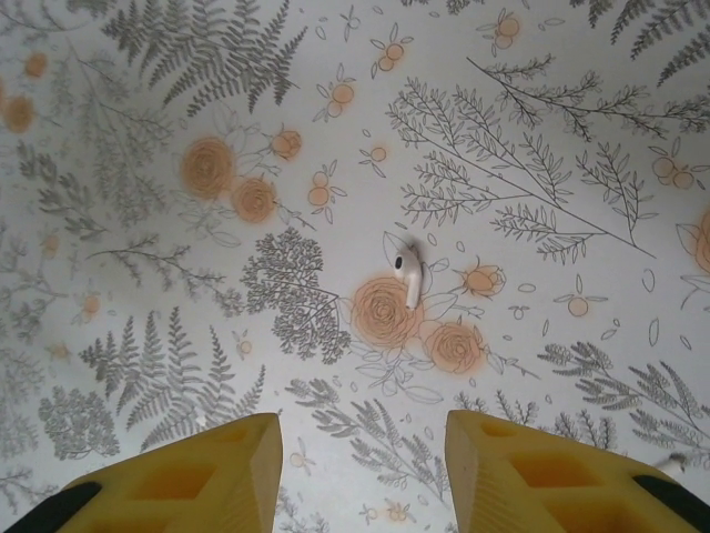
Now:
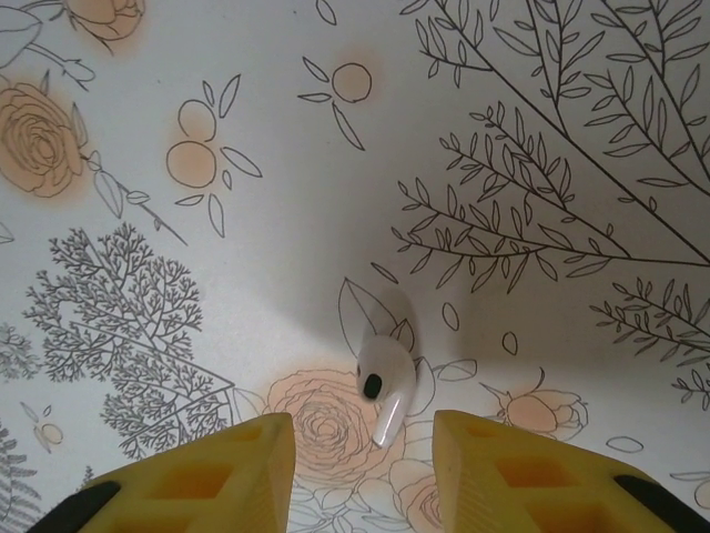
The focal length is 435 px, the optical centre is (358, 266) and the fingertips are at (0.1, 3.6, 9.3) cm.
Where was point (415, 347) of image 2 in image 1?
[419, 257]
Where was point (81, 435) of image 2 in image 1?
[260, 345]
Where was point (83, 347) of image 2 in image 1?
[266, 291]
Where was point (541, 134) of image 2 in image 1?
[451, 158]
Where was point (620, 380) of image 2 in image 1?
[514, 254]
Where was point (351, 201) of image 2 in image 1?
[383, 198]
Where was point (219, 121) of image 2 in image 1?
[329, 177]
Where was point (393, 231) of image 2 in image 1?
[401, 207]
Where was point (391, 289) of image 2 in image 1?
[404, 232]
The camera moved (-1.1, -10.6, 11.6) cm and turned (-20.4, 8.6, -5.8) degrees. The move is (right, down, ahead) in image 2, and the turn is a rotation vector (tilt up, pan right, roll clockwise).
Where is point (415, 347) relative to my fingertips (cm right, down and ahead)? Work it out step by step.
In image 1: (419, 257)
Lens distortion: small
With the camera's turn undone = (419, 257) rotated by (20.4, -8.6, 5.8) degrees = (364, 98)
Disparity in y = 98 − 347 = -249 px
Pixels from centre = 98 − 266 = -168 px
Depth = (focal length × move down − pixels from centre × move ahead) / disparity = (435 × (-10.6) − (-168) × 11.6) / (-249) = (-4611 − (-1948.8)) / (-249) = -2662.2 / (-249) = 10.7 cm
Right of the camera = (x − centre x) × depth / focal length = (415 − 358) × 10.7 / 435 = 1.4 cm
Down from the camera = (y − centre y) × depth / focal length = (347 − 266) × 10.7 / 435 = 2.0 cm
Offset = (right, down, depth) − fingertips = (1.4, 2.0, 10.7) − (0.1, 3.6, 9.3) = (1.3, -1.6, 1.4) cm
Would closing now pinch that exact spot? no
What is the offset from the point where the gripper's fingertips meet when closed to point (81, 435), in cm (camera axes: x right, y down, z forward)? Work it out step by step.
In image 1: (260, 345)
Lens distortion: small
With the camera's turn undone = (260, 345) rotated by (20.4, -8.6, 5.8) degrees = (188, 174)
Disparity in y = 174 − 435 = -261 px
Pixels from centre = 174 − 266 = -92 px
Depth = (focal length × move down − pixels from centre × move ahead) / disparity = (435 × (-10.6) − (-92) × 11.6) / (-261) = (-4611 − (-1067.2)) / (-261) = -3543.8 / (-261) = 13.6 cm
Right of the camera ≈ -8.8 cm
Down from the camera ≈ 5.4 cm
Offset = (right, down, depth) − fingertips = (-8.8, 5.4, 13.6) − (0.1, 3.6, 9.3) = (-8.9, 1.8, 4.3) cm
Would closing now pinch that exact spot? no
